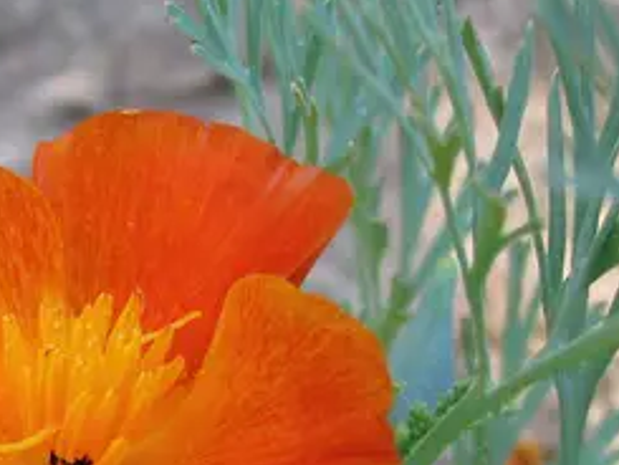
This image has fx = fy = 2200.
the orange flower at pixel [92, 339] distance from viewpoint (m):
0.207
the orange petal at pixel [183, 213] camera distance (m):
0.205
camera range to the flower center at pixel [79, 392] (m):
0.204
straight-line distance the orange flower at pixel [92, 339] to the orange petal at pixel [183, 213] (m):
0.015
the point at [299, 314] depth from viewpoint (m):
0.186
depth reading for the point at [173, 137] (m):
0.206
